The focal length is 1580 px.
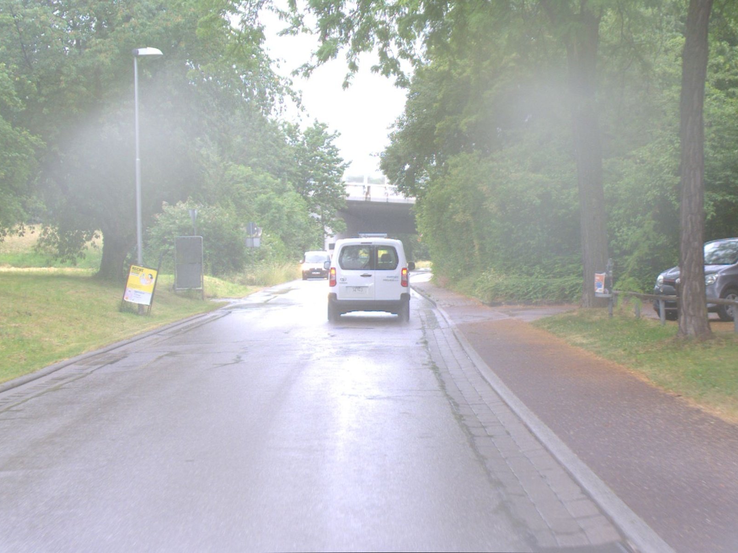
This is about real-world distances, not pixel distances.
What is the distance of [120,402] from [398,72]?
20.3 metres

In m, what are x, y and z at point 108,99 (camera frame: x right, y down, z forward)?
(-7.80, -5.27, 47.43)

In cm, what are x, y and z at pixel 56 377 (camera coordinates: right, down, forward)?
(-383, 123, 1940)

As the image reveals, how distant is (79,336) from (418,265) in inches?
372

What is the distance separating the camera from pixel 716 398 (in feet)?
46.5

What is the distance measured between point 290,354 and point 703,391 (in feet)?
26.1

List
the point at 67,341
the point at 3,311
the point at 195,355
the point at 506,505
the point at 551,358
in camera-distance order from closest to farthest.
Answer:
the point at 506,505, the point at 551,358, the point at 195,355, the point at 67,341, the point at 3,311

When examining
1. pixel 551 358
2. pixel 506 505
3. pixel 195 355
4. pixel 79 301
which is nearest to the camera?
pixel 506 505

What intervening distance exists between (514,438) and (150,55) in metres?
26.1

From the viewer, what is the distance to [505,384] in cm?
1704

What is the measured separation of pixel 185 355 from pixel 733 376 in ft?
29.4

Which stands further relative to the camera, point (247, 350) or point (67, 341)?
point (67, 341)

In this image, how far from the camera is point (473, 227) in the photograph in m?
56.6

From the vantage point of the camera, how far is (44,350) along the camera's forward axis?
76.2 ft

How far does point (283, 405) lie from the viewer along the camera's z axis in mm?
14639

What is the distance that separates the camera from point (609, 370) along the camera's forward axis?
18035mm

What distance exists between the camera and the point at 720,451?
435 inches

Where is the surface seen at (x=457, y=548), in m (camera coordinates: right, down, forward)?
(0.45, 1.36, 7.98)

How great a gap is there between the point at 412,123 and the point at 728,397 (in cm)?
4280

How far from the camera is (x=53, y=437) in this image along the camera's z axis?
1302cm

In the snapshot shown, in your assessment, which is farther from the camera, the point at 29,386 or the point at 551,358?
the point at 551,358

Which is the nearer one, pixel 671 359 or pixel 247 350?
pixel 671 359

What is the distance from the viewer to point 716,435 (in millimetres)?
11923
